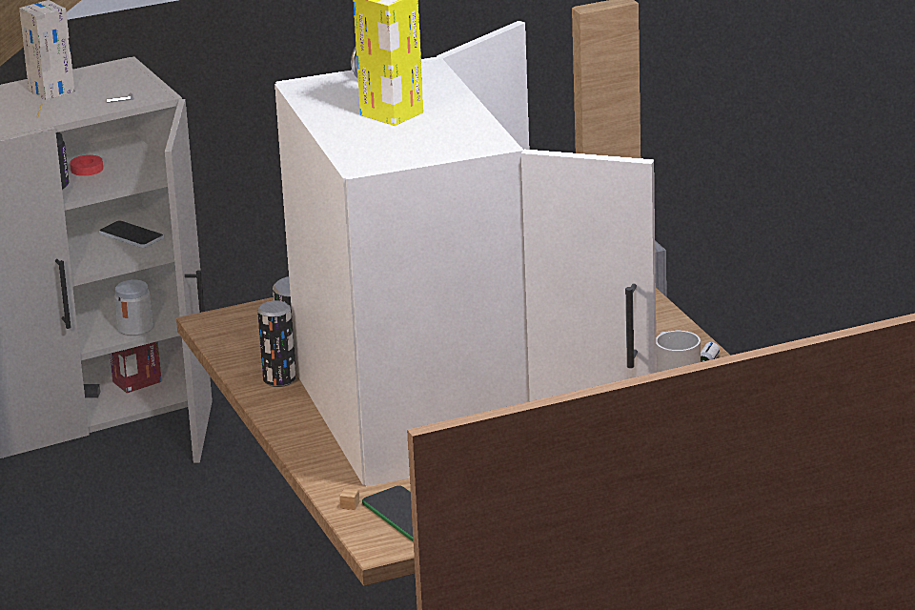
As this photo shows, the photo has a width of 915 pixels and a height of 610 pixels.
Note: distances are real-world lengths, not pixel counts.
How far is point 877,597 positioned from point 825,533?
156 millimetres

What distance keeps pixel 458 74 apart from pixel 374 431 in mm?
631

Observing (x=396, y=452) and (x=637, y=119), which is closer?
(x=396, y=452)

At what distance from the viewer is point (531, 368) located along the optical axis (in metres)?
4.452

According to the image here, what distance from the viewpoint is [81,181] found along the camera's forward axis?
20.889 ft

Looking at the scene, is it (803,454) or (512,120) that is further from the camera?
(512,120)

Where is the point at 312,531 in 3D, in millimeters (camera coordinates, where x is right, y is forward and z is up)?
(-301, 6084, -468)

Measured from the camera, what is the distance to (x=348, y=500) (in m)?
4.391

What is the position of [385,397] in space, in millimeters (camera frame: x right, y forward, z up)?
(-108, 4404, -139)

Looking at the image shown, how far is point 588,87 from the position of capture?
5.862m

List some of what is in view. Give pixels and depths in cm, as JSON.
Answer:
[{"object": "battery", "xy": [709, 352], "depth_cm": 475.6}]

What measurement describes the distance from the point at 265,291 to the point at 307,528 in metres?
1.148

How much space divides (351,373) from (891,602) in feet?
2.844

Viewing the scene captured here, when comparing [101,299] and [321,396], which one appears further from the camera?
[101,299]

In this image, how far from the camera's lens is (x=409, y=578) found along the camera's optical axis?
5.903 m

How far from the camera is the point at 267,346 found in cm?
472.8

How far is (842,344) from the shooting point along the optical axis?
4.063 metres

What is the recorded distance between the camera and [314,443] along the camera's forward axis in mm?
4586
